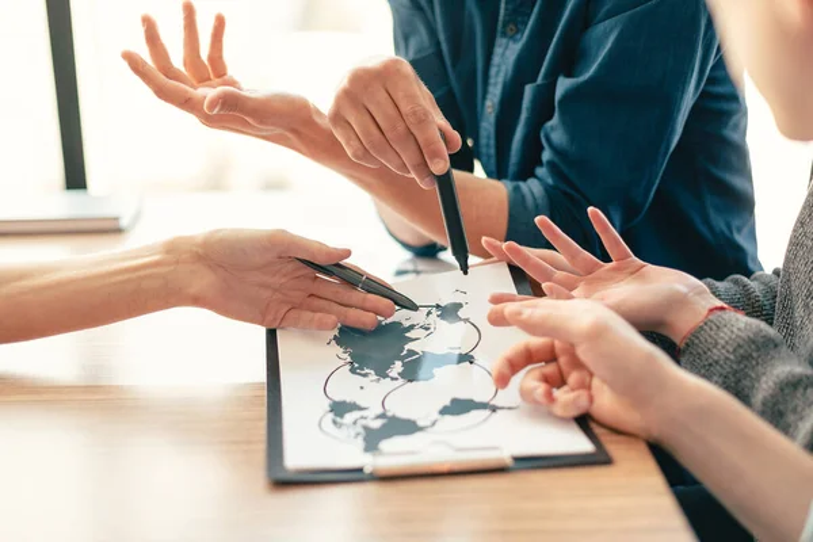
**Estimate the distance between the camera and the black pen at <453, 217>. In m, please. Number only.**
1.069

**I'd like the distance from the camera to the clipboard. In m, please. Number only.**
0.866

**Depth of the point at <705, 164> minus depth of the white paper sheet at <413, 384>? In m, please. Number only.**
0.344

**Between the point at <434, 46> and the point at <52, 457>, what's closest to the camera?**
point at <52, 457>

